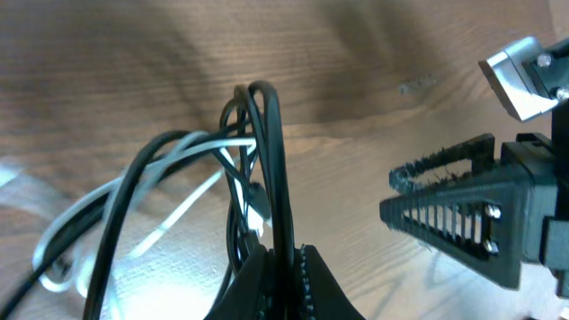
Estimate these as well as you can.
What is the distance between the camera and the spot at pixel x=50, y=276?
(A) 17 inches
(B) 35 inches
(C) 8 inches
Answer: C
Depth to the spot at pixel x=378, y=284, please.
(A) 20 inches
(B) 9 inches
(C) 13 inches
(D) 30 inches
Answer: C
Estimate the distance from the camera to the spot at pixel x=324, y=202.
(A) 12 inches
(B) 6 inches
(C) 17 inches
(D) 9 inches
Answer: A
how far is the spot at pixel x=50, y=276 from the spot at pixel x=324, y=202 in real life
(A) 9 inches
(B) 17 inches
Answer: A
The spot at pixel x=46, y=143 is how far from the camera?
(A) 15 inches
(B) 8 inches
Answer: B
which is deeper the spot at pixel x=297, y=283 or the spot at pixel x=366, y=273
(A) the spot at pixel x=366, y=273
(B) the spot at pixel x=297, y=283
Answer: A
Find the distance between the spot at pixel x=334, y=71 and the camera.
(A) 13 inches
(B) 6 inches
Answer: A
